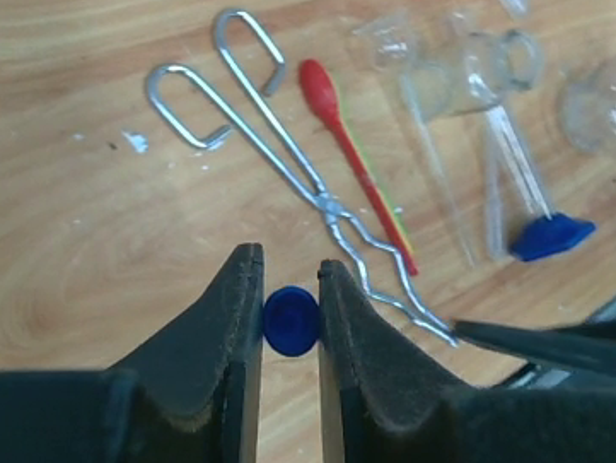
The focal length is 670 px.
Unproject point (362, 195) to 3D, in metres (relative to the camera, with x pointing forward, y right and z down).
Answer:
(0.398, 0.032, -0.022)

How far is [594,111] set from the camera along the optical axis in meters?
0.473

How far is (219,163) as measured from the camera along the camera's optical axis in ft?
1.145

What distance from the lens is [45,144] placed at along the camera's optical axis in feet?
0.994

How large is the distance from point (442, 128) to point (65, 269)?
0.250 m

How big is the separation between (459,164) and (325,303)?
13.52 inches

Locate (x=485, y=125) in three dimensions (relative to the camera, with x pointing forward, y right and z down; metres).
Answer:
(0.452, 0.121, -0.072)

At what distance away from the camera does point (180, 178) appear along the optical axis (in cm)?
33.7

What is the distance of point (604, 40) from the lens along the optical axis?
52.4 cm

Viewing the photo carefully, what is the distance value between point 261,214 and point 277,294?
22.3 cm

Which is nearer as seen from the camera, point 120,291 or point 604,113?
point 120,291

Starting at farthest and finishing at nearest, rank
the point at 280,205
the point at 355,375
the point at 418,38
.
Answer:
1. the point at 418,38
2. the point at 280,205
3. the point at 355,375

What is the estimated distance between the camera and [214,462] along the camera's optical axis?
60mm

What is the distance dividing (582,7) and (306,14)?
25.8 cm

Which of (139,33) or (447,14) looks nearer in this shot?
(139,33)

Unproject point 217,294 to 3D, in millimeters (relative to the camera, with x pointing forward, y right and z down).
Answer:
(116, -16, 11)

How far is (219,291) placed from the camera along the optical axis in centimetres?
11.8

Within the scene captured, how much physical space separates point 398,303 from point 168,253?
148mm

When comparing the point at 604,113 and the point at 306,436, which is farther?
the point at 604,113

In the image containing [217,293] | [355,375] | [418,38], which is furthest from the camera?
[418,38]

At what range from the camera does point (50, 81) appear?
0.996ft

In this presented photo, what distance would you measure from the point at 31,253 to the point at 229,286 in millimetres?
211

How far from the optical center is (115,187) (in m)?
0.320
